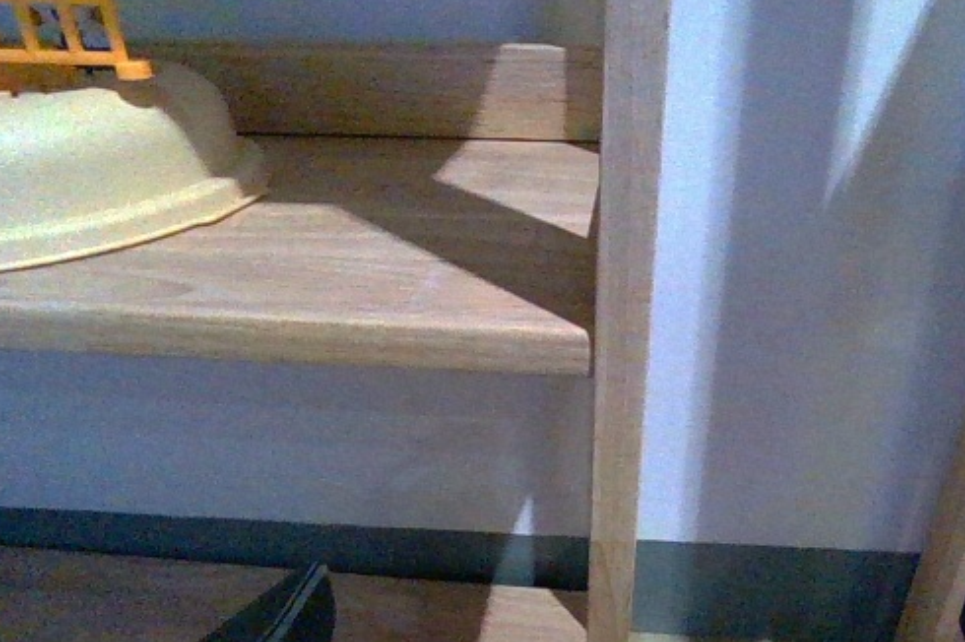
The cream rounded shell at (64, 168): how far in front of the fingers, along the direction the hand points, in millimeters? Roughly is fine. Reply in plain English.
Around 228 millimeters forward.
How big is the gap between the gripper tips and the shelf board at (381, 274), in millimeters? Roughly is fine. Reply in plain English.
About 227 millimeters straight-line.
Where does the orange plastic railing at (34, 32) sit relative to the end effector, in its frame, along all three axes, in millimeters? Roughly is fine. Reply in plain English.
Roughly 241 millimeters left, 51 millimeters up and 300 millimeters forward.
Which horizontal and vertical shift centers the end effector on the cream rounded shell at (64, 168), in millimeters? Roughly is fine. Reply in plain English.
Just 201 millimeters left and 9 millimeters up.
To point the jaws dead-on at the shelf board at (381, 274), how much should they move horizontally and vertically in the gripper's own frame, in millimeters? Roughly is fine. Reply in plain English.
To center the shelf board at (381, 274) on the tool axis, the gripper moves 82 millimeters left and 27 millimeters down.
